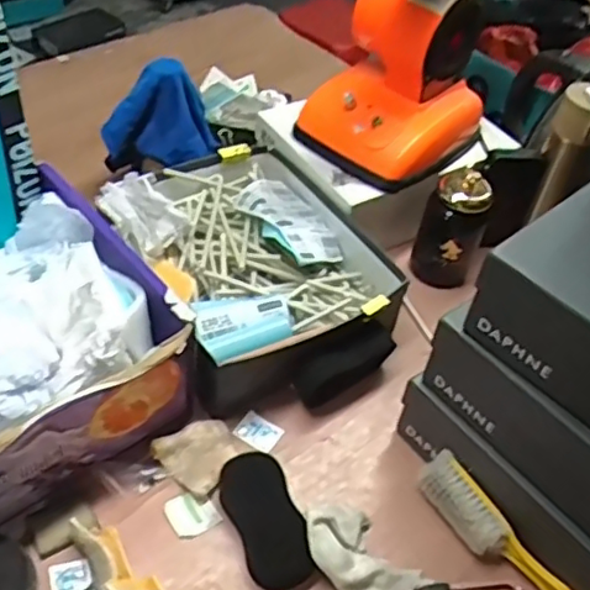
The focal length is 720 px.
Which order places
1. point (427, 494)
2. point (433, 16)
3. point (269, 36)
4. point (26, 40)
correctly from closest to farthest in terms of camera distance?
point (427, 494), point (433, 16), point (269, 36), point (26, 40)

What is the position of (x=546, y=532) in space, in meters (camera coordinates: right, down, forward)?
(0.227, 0.215, 0.658)

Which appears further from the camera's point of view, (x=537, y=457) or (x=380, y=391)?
(x=380, y=391)

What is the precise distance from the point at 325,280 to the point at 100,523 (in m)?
0.385

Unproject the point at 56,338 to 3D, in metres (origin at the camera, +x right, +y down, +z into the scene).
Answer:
(-0.228, 0.042, 0.684)

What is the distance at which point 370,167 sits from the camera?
2.925 feet

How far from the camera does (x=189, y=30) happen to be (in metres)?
1.283

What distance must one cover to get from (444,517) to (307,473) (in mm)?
143

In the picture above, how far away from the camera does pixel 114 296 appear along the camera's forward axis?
0.691 m

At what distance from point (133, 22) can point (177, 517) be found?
2.372 meters

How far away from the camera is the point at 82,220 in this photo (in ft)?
2.390

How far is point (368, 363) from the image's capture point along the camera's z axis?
81.6 cm

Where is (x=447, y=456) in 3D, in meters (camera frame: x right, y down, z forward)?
(0.152, 0.161, 0.726)

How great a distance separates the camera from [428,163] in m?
0.917

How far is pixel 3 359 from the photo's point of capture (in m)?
0.607

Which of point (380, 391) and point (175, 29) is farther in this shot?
point (175, 29)

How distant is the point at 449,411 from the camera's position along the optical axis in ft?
2.303

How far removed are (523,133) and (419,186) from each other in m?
0.238

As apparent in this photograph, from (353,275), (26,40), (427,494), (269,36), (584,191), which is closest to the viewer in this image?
(584,191)

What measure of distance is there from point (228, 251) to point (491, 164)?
1.126 feet

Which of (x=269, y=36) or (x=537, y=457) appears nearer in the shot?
(x=537, y=457)

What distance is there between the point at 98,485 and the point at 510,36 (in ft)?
2.732

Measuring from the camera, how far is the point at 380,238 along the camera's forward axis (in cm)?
99.1
